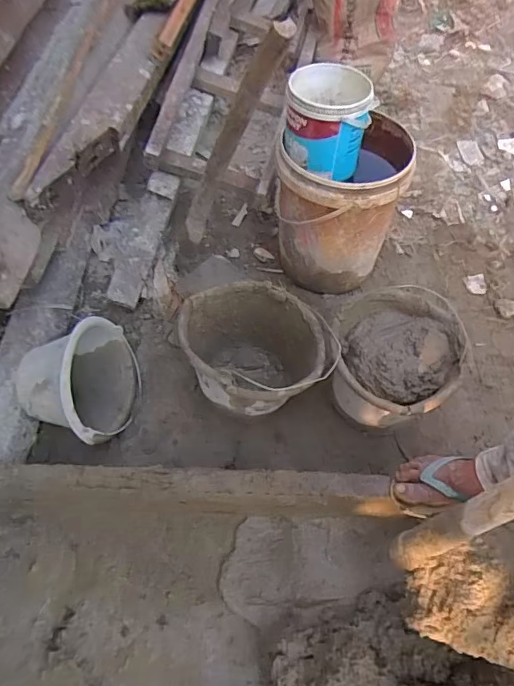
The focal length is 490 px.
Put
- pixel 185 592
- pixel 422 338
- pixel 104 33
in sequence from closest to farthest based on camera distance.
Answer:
pixel 185 592 < pixel 422 338 < pixel 104 33

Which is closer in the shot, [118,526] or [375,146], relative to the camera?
[118,526]

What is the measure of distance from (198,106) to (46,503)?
1.20 metres

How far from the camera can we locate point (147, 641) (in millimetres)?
918

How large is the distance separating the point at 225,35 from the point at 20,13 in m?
0.65

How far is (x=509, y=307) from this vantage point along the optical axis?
1311mm

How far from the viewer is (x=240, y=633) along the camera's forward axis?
914 millimetres

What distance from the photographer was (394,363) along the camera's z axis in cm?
103.3

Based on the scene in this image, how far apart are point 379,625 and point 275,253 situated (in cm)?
93.9

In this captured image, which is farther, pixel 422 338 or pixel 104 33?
pixel 104 33

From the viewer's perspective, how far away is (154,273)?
1349mm

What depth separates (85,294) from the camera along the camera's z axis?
136.8 centimetres

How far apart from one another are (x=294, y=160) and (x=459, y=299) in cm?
60.0

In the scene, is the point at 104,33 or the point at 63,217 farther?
the point at 104,33

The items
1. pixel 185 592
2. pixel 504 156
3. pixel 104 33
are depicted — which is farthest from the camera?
pixel 504 156

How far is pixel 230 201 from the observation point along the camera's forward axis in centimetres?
149.1

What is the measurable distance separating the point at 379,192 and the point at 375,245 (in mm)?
208

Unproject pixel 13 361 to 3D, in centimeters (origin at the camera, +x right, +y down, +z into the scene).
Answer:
(-56.0, 4.2, 113.6)

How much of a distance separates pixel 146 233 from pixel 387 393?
2.482 ft

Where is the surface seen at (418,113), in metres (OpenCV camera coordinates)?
(0.567, -0.806, 1.730)

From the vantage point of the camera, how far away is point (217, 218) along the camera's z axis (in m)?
1.46

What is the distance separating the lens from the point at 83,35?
1374mm

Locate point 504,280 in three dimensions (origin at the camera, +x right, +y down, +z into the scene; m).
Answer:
(0.680, -0.171, 1.354)
